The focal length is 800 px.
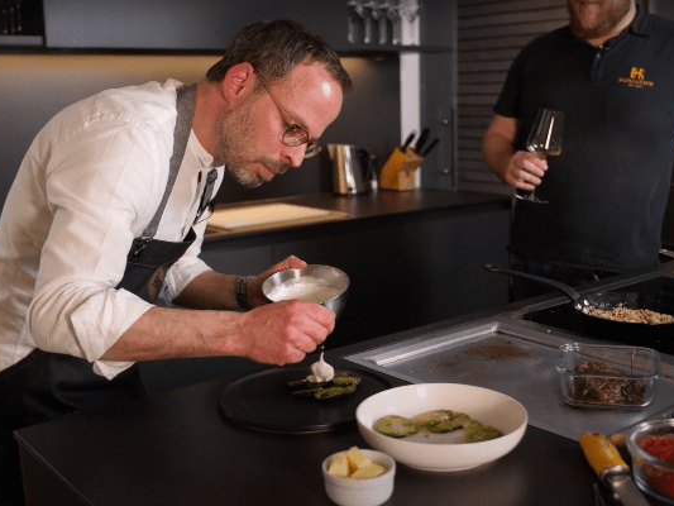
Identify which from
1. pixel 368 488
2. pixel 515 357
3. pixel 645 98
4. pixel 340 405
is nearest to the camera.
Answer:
pixel 368 488

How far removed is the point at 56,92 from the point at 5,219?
6.31 feet

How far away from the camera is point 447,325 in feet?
5.58

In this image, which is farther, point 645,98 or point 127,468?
point 645,98

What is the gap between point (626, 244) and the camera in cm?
262

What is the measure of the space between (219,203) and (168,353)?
8.39 ft

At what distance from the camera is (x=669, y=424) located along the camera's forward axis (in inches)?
40.6

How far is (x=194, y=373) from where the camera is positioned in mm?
3019

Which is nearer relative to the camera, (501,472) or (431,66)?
(501,472)

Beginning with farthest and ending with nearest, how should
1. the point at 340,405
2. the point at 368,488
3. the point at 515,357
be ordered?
1. the point at 515,357
2. the point at 340,405
3. the point at 368,488

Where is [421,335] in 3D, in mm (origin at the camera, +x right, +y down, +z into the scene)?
(173, 169, 1626)

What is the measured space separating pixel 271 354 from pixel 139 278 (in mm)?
546

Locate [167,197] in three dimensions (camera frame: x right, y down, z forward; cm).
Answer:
(-33, -11, 156)

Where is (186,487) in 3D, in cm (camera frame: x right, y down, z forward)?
(-20, 31, 104)

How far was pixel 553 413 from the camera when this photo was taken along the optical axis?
49.4 inches

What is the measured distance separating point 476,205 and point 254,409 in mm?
2775

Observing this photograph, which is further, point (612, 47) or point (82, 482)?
point (612, 47)

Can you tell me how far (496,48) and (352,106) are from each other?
1.30 m

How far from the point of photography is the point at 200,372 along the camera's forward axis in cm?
304

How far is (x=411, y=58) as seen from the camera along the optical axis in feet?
14.8

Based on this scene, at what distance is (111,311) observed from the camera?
1230 millimetres

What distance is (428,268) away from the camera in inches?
146

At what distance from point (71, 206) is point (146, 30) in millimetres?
2118
